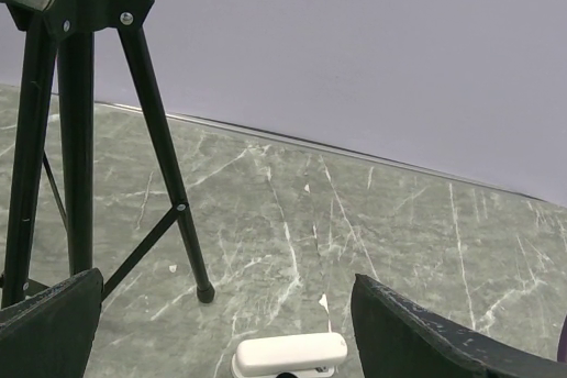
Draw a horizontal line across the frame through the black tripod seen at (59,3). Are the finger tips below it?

Yes.

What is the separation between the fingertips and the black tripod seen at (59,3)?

Close to 13.8cm.

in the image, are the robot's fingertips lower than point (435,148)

Yes.

